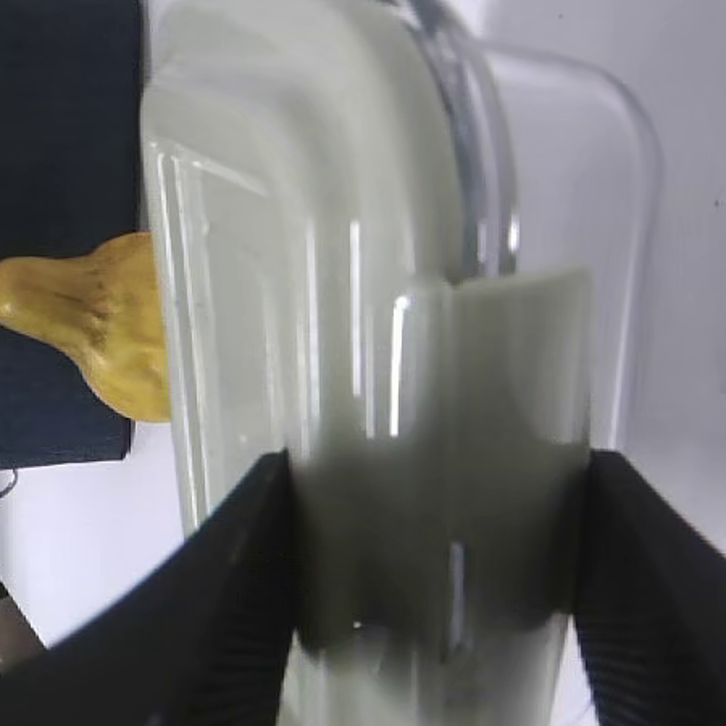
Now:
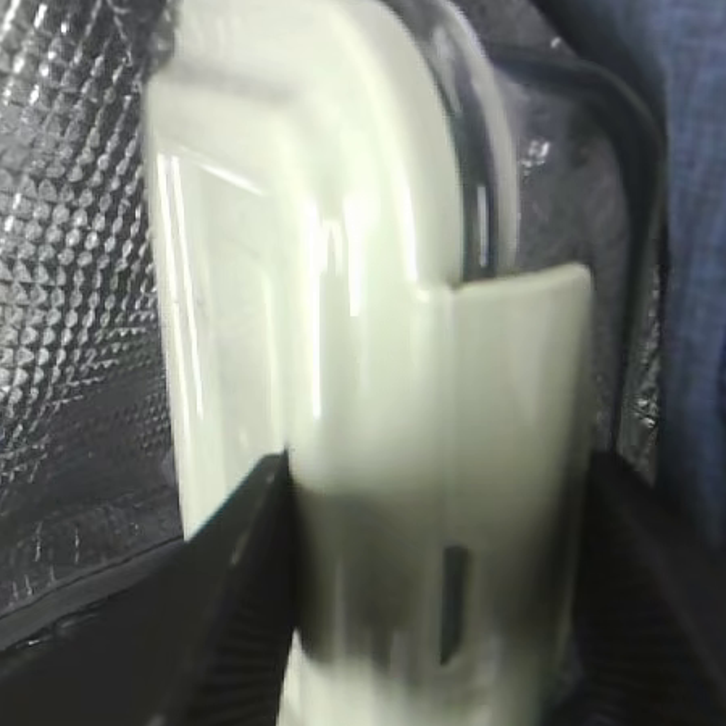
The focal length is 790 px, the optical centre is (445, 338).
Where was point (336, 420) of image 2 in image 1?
moved
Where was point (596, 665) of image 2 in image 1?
on the gripper
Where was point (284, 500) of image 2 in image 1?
on the gripper
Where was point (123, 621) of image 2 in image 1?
on the gripper
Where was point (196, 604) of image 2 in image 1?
on the gripper
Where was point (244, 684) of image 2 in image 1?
on the gripper
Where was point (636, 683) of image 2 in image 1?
on the gripper
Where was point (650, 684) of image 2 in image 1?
on the gripper
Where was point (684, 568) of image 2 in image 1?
on the gripper
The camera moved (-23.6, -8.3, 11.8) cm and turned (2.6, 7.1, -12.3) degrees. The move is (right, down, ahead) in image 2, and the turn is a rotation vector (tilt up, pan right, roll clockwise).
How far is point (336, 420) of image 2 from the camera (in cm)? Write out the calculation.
Match in image 1: it moved, so can't triangulate
Estimated depth ≈ 9.3 cm
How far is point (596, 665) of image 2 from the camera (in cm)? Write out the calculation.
Match in image 1: it moves with the camera, so can't triangulate
Estimated depth ≈ 10.2 cm
